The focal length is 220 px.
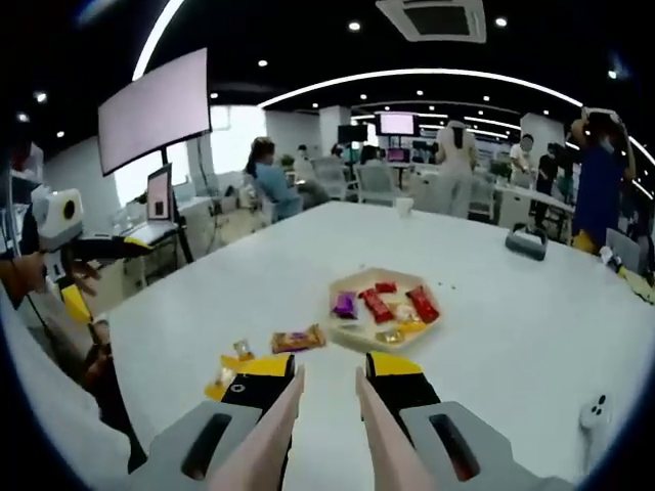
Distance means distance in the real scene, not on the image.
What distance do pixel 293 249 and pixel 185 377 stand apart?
18.65 inches

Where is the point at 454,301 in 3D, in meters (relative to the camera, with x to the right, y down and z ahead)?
(0.249, 0.097, 0.377)

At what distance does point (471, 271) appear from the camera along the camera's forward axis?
465 mm

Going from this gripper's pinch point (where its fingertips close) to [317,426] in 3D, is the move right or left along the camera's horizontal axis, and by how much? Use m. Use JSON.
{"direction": "left", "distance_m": 0.027}

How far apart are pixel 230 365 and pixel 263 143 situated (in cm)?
181.0

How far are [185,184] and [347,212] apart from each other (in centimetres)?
431.9

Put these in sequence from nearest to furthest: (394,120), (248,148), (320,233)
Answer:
(320,233)
(394,120)
(248,148)

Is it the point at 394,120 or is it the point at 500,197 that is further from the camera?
the point at 394,120

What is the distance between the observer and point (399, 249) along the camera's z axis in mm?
605

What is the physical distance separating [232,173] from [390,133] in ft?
11.970

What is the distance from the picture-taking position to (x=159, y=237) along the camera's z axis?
58.6 cm

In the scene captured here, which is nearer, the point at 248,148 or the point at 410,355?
the point at 410,355

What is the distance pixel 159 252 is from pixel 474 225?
3.363 metres

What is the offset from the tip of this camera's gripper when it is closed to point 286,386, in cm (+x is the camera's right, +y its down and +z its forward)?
(-2.9, -0.4, -5.6)

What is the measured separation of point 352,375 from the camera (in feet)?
0.864

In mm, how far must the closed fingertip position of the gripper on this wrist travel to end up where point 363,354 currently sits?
198

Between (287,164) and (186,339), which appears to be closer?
(186,339)

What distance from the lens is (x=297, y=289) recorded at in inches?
18.08

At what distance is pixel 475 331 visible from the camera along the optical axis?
29.6 cm

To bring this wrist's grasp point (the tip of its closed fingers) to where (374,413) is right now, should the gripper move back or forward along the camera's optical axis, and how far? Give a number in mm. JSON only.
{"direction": "back", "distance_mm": 72}

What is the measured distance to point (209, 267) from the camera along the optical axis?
57.5 centimetres

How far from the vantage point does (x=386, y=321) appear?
34.7cm

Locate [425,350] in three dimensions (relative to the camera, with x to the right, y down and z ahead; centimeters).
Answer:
(14.4, 14.9, 28.6)

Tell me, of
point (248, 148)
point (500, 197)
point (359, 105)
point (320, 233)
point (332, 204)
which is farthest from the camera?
point (359, 105)

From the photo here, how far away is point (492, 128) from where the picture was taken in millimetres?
4029

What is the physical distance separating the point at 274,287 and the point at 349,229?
1.281ft

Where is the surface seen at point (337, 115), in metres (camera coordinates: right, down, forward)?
(0.175, -3.882, 5.206)
